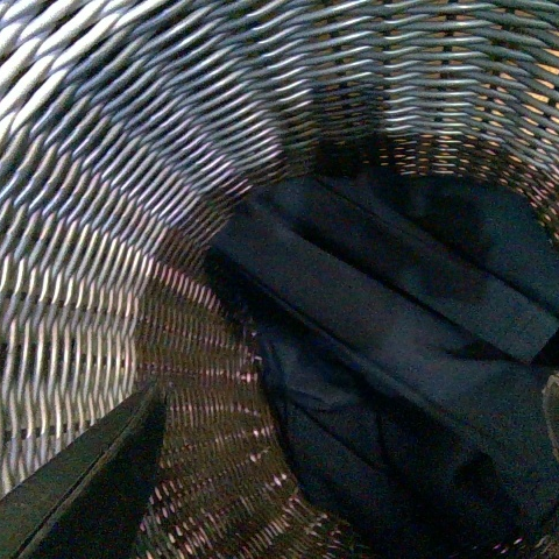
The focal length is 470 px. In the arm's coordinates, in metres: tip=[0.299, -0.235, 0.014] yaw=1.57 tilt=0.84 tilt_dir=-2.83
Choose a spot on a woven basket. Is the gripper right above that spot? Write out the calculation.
Woven basket: pixel (61, 233)
Where the gripper would land: (424, 405)
Offset right in the picture ≈ -0.183 m
Offset up in the picture ≈ 0.089 m
Picture right, in the arm's axes = (cos(yaw), sin(yaw)) = (cos(1.57), sin(1.57)) = (0.001, 1.000)
Picture up, in the arm's axes = (-sin(yaw), cos(yaw)) = (-1.000, 0.001)
Move = offset right * picture right + offset up * picture up = -0.183 * (0.001, 1.000) + 0.089 * (-1.000, 0.001) = (-0.089, -0.183) m
New position = tip + move = (0.299, -0.235) + (-0.089, -0.183) = (0.210, -0.418) m
Length of the move = sqrt((-0.089)^2 + (-0.183)^2) = 0.203 m
Lined up (within 0.02 m)? 0.203 >= 0.02, so no
